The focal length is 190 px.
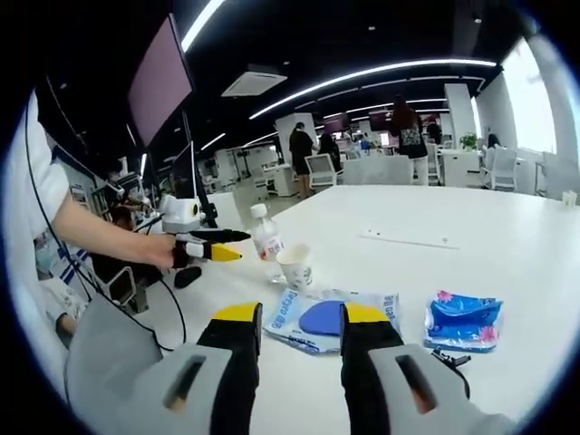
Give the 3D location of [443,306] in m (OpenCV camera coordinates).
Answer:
(0.214, 0.128, 0.201)

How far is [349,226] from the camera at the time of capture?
0.62m

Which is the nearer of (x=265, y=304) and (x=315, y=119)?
(x=265, y=304)

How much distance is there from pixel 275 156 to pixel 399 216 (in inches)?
211.71

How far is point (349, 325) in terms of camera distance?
0.08 metres

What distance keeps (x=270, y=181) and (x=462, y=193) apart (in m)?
4.56

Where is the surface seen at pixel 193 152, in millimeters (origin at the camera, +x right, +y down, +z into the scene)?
(-334, -215, 514)

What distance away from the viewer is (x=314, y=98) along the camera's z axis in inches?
188.59

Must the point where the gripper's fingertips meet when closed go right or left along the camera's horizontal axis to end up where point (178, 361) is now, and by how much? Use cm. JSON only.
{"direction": "left", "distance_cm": 5.4}

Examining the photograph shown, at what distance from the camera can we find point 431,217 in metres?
0.53

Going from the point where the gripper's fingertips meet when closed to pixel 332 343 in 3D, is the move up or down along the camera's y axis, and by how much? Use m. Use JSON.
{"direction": "down", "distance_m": 0.125}

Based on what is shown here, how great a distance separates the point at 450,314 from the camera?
18.7cm

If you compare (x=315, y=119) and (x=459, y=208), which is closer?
(x=459, y=208)

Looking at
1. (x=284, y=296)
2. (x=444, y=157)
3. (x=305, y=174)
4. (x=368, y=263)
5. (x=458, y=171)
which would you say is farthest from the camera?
(x=305, y=174)

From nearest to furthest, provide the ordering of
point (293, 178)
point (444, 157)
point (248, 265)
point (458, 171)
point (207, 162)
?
point (248, 265) → point (458, 171) → point (444, 157) → point (293, 178) → point (207, 162)

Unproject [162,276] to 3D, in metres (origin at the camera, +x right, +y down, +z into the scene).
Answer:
(-0.484, 0.201, 0.533)

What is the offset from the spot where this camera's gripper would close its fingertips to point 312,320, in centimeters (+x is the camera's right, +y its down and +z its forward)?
(1.1, 10.9, 15.7)

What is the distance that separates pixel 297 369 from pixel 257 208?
0.30 meters

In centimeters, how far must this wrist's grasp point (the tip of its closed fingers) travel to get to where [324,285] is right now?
26.6

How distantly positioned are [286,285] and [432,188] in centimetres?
87.0

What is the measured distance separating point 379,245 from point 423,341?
302mm

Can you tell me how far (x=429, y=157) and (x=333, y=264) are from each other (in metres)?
2.95

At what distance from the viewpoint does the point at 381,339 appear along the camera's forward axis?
0.07 meters

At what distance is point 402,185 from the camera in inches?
37.03

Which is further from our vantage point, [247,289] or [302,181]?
[302,181]

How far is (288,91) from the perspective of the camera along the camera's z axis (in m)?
3.95

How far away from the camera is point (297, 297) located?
1.123ft
